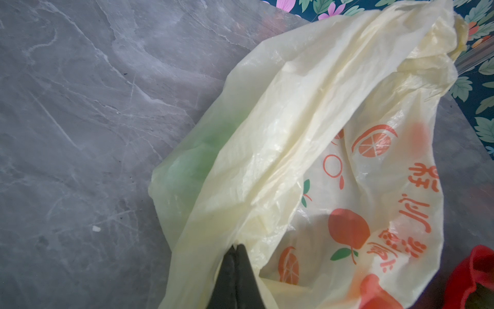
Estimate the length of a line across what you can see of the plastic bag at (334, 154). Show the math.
Real size ~ 27.9 cm
Edges: (170, 154), (432, 154)
Size in pixels = 432 - 170 = 262 px
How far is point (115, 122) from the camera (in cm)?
16.6
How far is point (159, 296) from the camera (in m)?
0.13
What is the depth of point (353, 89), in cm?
9.7
